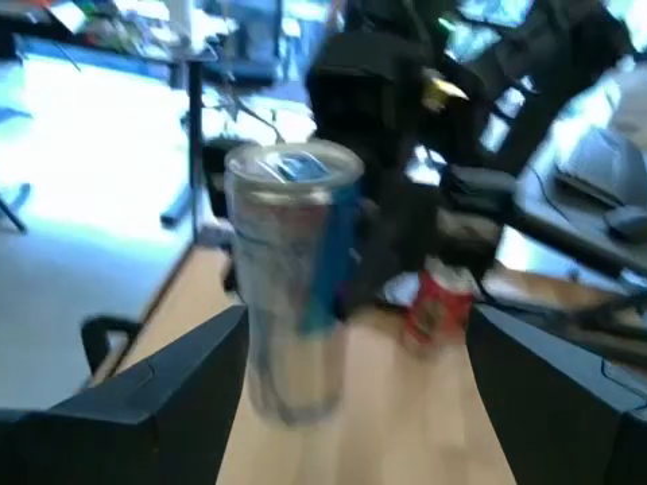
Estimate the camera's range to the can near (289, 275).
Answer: 7in
